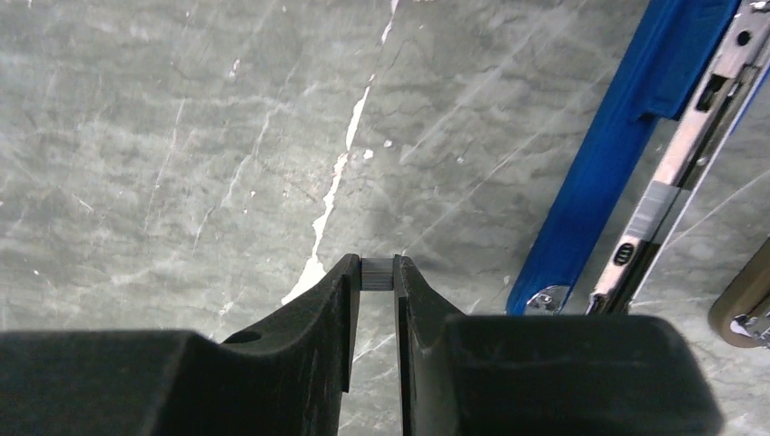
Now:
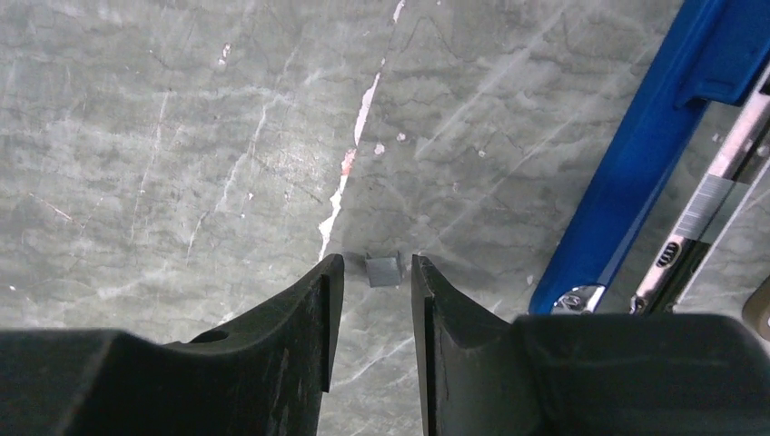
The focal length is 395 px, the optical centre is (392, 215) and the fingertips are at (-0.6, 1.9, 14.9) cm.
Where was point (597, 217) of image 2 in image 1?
[566, 222]
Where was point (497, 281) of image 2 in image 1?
[475, 280]
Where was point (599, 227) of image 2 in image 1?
[567, 230]
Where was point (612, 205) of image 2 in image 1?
[578, 210]
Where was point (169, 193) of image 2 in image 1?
[180, 188]
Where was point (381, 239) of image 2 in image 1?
[369, 237]
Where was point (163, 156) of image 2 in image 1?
[177, 156]
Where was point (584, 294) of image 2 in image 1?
[555, 294]
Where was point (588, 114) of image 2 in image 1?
[556, 127]
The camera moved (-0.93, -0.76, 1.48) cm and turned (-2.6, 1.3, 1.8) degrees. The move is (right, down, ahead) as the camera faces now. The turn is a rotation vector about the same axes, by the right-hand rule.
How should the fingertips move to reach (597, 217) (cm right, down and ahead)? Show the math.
Same point in image 1: (566, 222)
Lens distortion: small
With the camera's turn undone = (566, 222) rotated by (2.6, -1.3, -1.8) degrees = (555, 199)
Disparity in x = 555 - 597 = -42 px
Pixels from centre = 555 - 392 = 163 px
Depth = (focal length · move right - pixels from centre · move ahead) / disparity = (395 · (-0.93) - 163 · 1.48) / (-42) = (-367.35 - 241.24) / (-42) = -608.59 / (-42) = 14.5 cm
Right of the camera = (x - centre x) · depth / focal length = (597 - 392) · 14.5 / 395 = 7.5 cm
Down from the camera = (y - centre y) · depth / focal length = (217 - 215) · 14.5 / 395 = 0.1 cm
Offset = (right, down, depth) - fingertips = (7.5, 0.1, 14.5) - (-0.6, 1.9, 14.9) = (8.1, -1.8, -0.4) cm
Between the fingers? no
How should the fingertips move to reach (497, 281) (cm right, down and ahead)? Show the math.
Same point in image 1: (475, 280)
Lens distortion: small
With the camera's turn undone = (475, 280) rotated by (2.6, -1.3, -1.8) degrees = (467, 259)
Disparity in x = 467 - 497 = -30 px
Pixels from centre = 467 - 392 = 75 px
Depth = (focal length · move right - pixels from centre · move ahead) / disparity = (395 · (-0.93) - 75 · 1.48) / (-30) = (-367.35 - 111) / (-30) = -478.35 / (-30) = 15.9 cm
Right of the camera = (x - centre x) · depth / focal length = (497 - 392) · 15.9 / 395 = 4.2 cm
Down from the camera = (y - centre y) · depth / focal length = (281 - 215) · 15.9 / 395 = 2.7 cm
Offset = (right, down, depth) - fingertips = (4.2, 2.7, 15.9) - (-0.6, 1.9, 14.9) = (4.8, 0.8, 1.0) cm
Between the fingers? maybe
